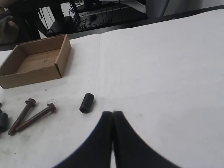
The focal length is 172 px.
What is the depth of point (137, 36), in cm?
48.6
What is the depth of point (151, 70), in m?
0.359
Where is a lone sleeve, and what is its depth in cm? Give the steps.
Location: (86, 103)
Opposite edges: (83, 112), (91, 93)
Span in pixels = sqrt((91 - 83)**2 + (112 - 93)**2) = 21 px
Real span ~ 3.8 cm
Depth = focal length * real span / span in pixels = 172 * 3.8 / 21 = 31.1 cm
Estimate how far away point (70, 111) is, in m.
0.319
